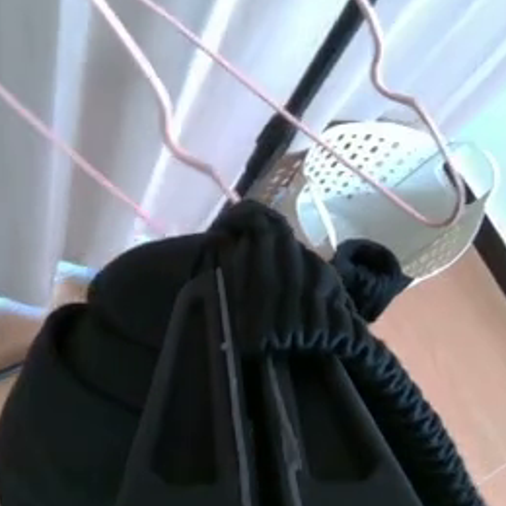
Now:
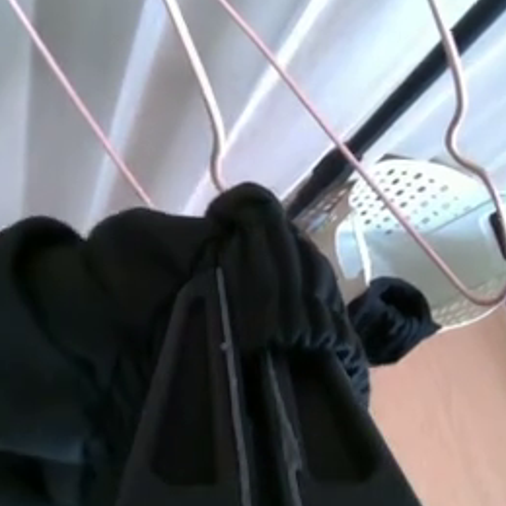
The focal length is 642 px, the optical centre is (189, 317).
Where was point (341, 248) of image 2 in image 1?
[304, 218]
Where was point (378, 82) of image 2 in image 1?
[310, 48]
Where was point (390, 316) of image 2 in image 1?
[361, 276]
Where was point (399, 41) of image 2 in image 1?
[320, 7]
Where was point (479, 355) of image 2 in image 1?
[457, 302]
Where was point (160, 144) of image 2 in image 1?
[108, 143]
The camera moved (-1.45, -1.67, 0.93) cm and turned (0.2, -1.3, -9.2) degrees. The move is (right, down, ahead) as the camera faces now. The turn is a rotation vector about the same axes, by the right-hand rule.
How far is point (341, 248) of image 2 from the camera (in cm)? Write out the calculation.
Match in image 1: (304, 218)
Lens distortion: small
Without the rotation = (304, 218) rotated by (-0.2, 1.3, 9.2) degrees = (333, 241)
Parallax in x = 333 - 341 = -8 px, too small to triangulate
Estimated depth ≈ 124.1 cm
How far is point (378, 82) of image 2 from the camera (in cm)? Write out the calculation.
Match in image 1: (310, 48)
Lens distortion: small
Without the rotation = (310, 48) rotated by (-0.2, 1.3, 9.2) degrees = (366, 73)
Parallax in x = 366 - 378 = -12 px
Pixels from centre = 366 - 189 = 177 px
Depth = (focal length * move right - pixels from centre * move ahead) / parallax = (642 * (-1.45) - 177 * 0.93) / (-12) = (-930.9 - 164.61) / (-12) = -1095.51 / (-12) = 91.3 cm
